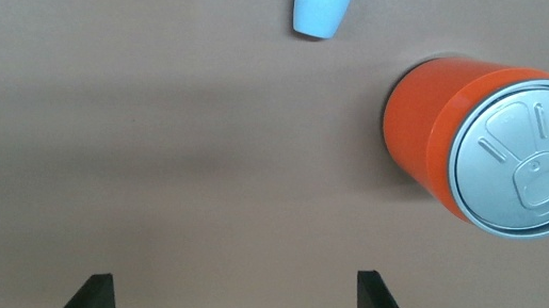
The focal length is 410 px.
- Q: fingertip offset to the can at pixel [501, 141] in gripper frame?
Options: right: 24.5 centimetres, then up: 1.9 centimetres, then forward: 23.7 centimetres | left: 24.5 centimetres, then up: 1.9 centimetres, then forward: 23.7 centimetres
- right: 24.5 centimetres, then up: 1.9 centimetres, then forward: 23.7 centimetres
